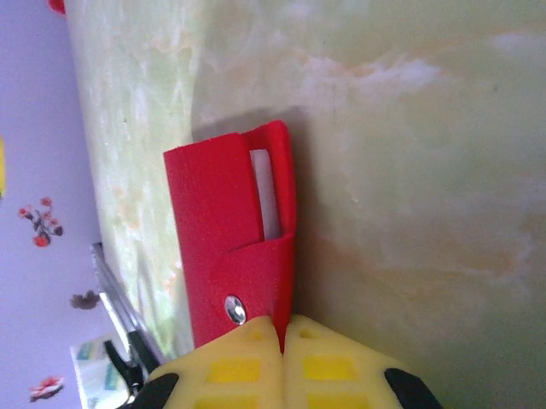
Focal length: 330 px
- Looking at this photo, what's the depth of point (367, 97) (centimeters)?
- 7.1 cm.
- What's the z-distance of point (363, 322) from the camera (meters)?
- That's 0.083 m.
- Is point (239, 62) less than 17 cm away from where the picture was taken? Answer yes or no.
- yes
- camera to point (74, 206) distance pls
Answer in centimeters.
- It's 46.7 cm away.
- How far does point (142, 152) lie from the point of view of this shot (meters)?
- Around 0.209 m.
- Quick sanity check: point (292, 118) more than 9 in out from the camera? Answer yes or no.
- no
